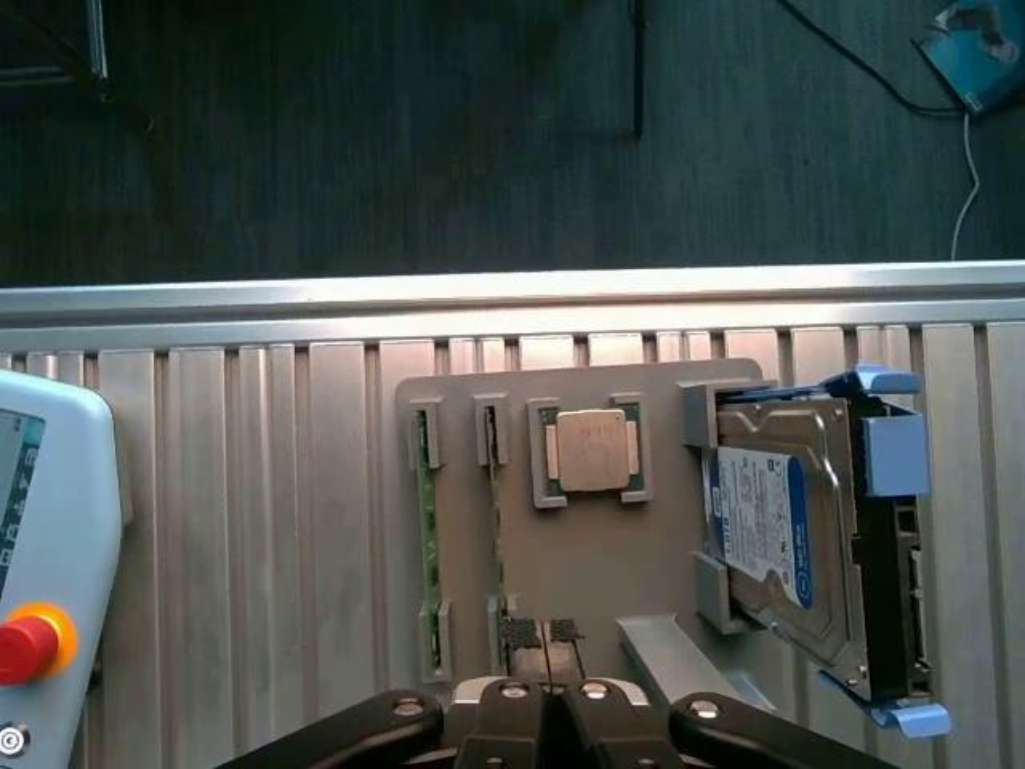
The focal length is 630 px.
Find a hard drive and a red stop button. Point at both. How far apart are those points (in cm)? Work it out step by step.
Hard drive: at (820, 553), depth ~ 22.9 cm
Red stop button: at (29, 641), depth ~ 29.0 cm
Difference across the image ~ 34.2 cm
Depth difference = 29.0 - 22.9 = 6.1 cm
Total distance = sqrt(difference across the image**2 + depth difference**2) = sqrt(34.2**2 + 6.1**2) = 34.7 cm
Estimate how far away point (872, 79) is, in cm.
129.5
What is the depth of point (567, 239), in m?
1.231
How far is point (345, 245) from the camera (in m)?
1.205
